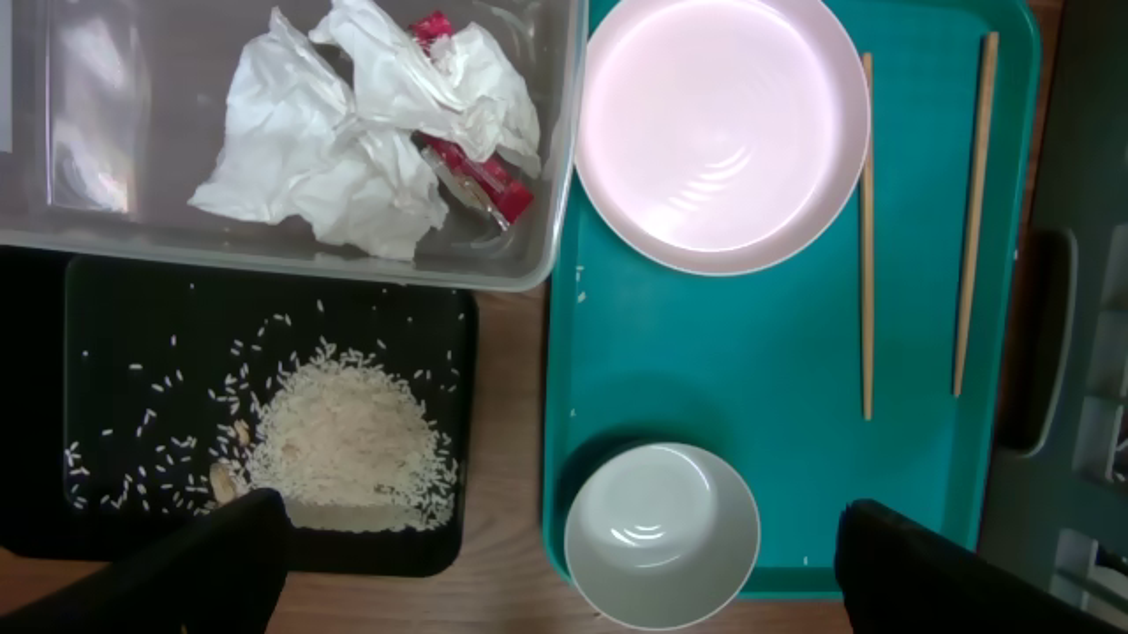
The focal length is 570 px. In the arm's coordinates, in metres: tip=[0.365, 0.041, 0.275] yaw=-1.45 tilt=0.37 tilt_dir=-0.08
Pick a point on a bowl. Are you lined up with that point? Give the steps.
Bowl: at (663, 516)
Spot straight below the gripper: (531, 331)
Gap right in the picture ≈ 0.091 m
Gap up in the picture ≈ -0.128 m
Picture right, in the arm's axes = (cos(yaw), sin(yaw)) = (cos(-1.45), sin(-1.45)) = (0.121, -0.993)
Picture up, in the arm's axes = (-sin(yaw), cos(yaw)) = (0.993, 0.121)
Move = gap right * picture right + gap up * picture up = 0.091 * (0.121, -0.993) + (-0.128) * (0.993, 0.121) = (-0.116, -0.106) m
Target = tip + move = (0.365, 0.041) + (-0.116, -0.106) = (0.249, -0.065) m
Distance to move = sqrt((-0.116)^2 + (-0.106)^2) = 0.157 m
Lined up (within 0.02 m)? 0.157 >= 0.02, so no
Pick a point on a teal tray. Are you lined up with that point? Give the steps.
Teal tray: at (711, 361)
Spot straight below the gripper: (531, 331)
Gap right in the picture ≈ 0.120 m
Gap up in the picture ≈ -0.021 m
Picture right, in the arm's axes = (cos(yaw), sin(yaw)) = (cos(-1.45), sin(-1.45)) = (0.121, -0.993)
Picture up, in the arm's axes = (-sin(yaw), cos(yaw)) = (0.993, 0.121)
Move = gap right * picture right + gap up * picture up = 0.120 * (0.121, -0.993) + (-0.021) * (0.993, 0.121) = (-0.006, -0.122) m
Target = tip + move = (0.365, 0.041) + (-0.006, -0.122) = (0.359, -0.081) m
Distance to move = sqrt((-0.006)^2 + (-0.122)^2) = 0.122 m
Lined up (within 0.02 m)? 0.122 >= 0.02, so no
